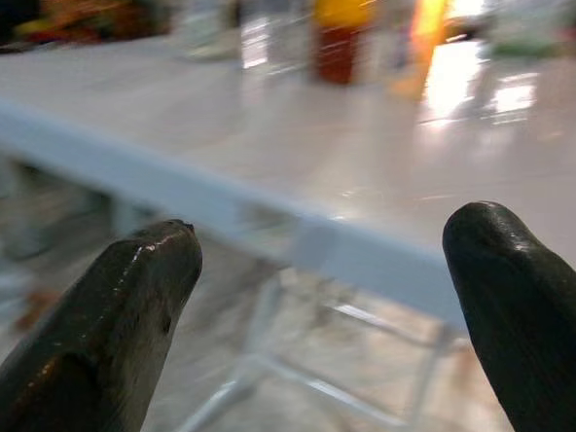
Query: Which is closer: the surface at (268, 397), the surface at (268, 222)?
Result: The surface at (268, 222) sits closer.
Query: Which is closer: the surface at (209, 205), the surface at (144, 312)?
Result: The surface at (144, 312) sits closer.
Query: Which is closer: the surface at (152, 169), the surface at (116, 293)?
Result: The surface at (116, 293) sits closer.
Query: From this vantage point, how far off is the surface at (178, 228)? A rough figure will do.
Result: It's 4 inches away.
